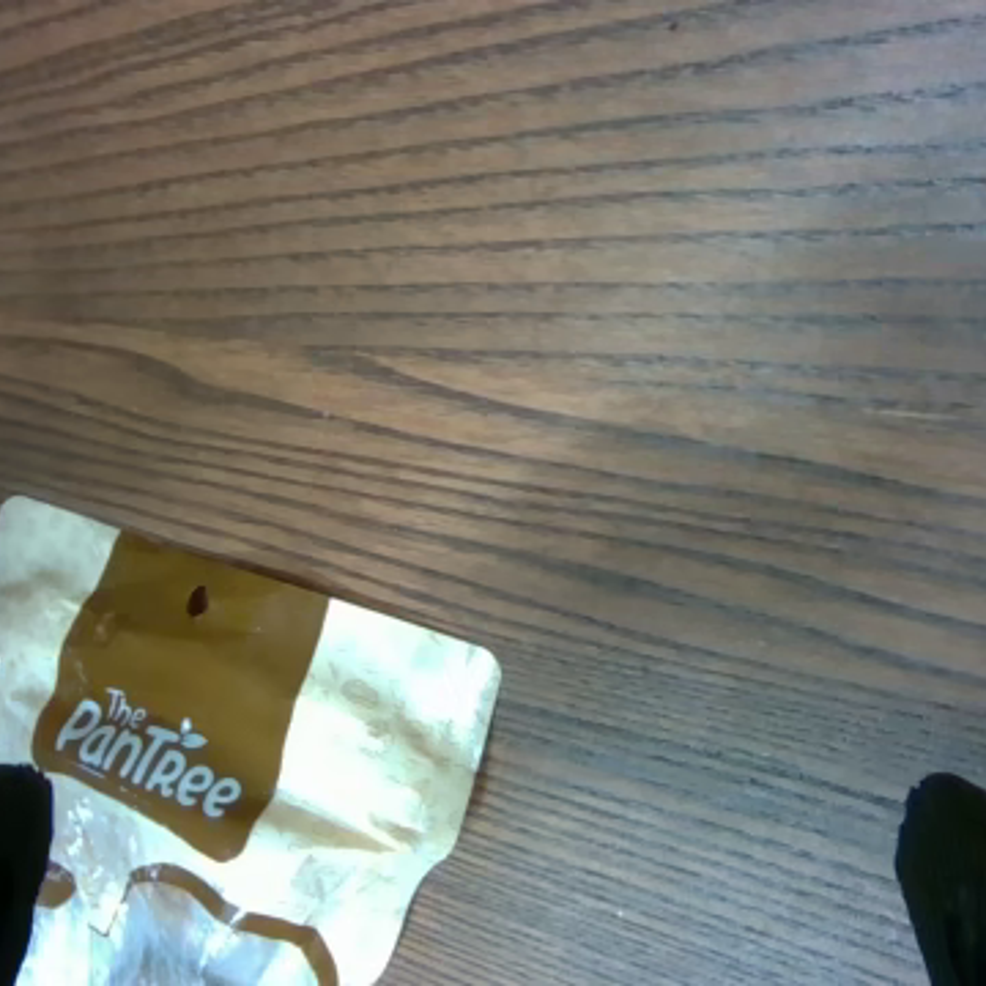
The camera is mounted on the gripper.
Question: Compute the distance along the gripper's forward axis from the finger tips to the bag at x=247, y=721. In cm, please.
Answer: 9.9

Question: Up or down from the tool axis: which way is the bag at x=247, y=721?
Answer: down

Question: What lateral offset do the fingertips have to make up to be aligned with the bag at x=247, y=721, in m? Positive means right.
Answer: -0.056

